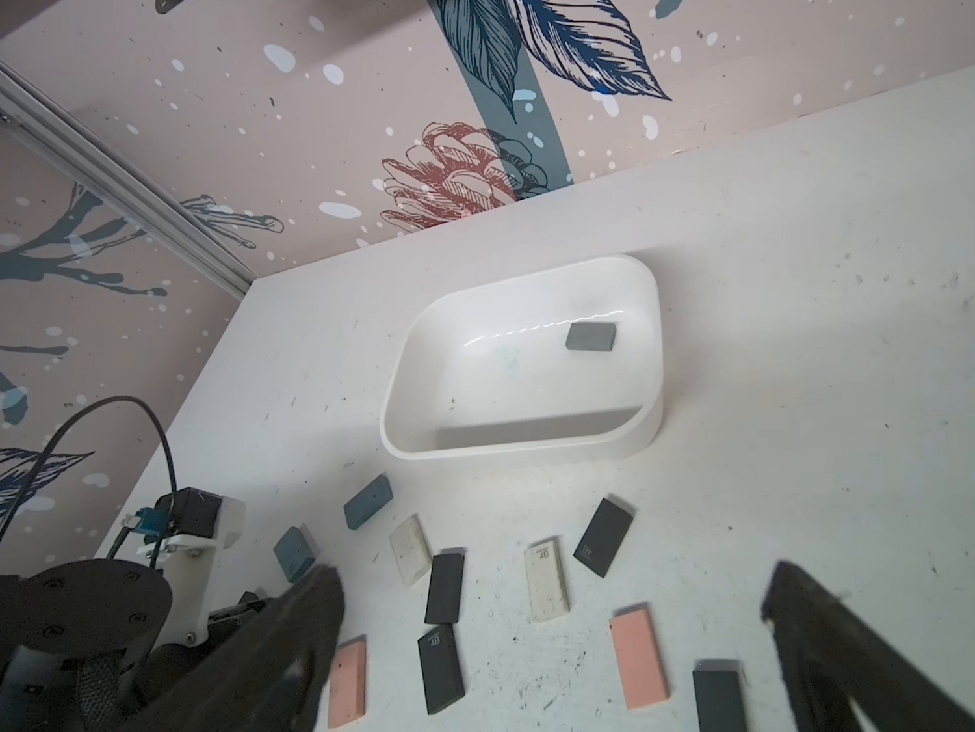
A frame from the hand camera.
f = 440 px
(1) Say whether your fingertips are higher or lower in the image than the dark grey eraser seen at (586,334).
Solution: lower
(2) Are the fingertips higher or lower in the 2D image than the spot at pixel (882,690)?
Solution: higher
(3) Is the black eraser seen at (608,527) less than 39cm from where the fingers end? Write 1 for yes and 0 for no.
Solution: 1
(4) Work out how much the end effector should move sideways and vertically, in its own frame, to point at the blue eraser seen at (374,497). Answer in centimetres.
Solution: left: 16.8, down: 22.0
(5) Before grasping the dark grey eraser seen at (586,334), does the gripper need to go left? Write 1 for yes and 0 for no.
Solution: 0
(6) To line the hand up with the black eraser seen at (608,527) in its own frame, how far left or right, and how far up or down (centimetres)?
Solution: right: 4.0, down: 17.0
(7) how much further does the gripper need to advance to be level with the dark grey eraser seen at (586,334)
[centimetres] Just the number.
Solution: 31.6
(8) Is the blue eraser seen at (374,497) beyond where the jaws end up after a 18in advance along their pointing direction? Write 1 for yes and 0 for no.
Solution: 0
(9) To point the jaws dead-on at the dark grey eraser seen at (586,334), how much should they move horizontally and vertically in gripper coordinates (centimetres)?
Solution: right: 3.1, down: 9.8
